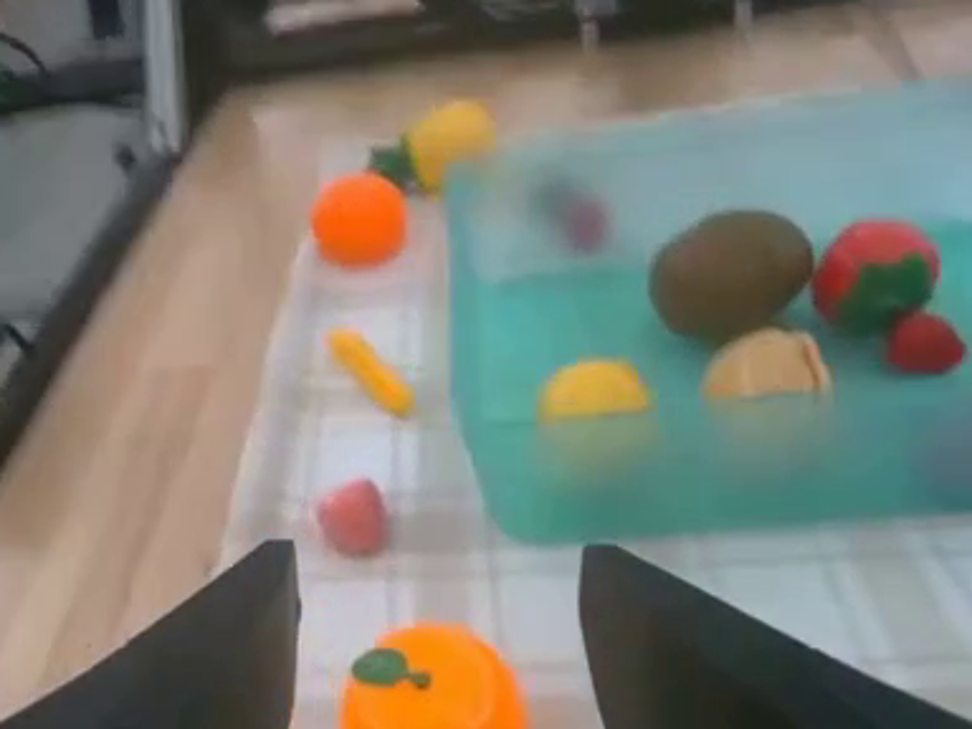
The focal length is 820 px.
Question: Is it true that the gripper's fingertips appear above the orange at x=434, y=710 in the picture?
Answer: Yep.

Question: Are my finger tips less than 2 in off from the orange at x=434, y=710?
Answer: nope

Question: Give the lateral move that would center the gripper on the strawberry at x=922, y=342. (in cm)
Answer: Close to 19.8 cm right.

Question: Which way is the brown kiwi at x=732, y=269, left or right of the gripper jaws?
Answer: The brown kiwi at x=732, y=269? right.

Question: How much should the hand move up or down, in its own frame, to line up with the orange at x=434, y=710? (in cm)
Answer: It's 8.0 cm down.

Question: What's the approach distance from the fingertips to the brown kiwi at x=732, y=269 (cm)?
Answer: 23.3 cm from the fingertips.

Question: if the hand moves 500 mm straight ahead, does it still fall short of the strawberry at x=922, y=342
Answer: nope

